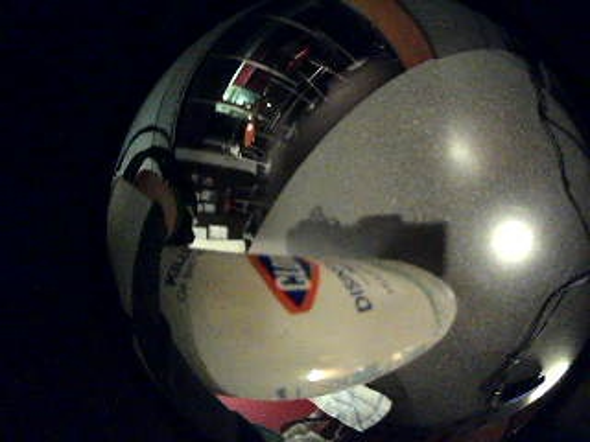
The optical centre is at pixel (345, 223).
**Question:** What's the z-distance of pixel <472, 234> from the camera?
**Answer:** 11 centimeters

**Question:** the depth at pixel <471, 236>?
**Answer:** 11 centimeters

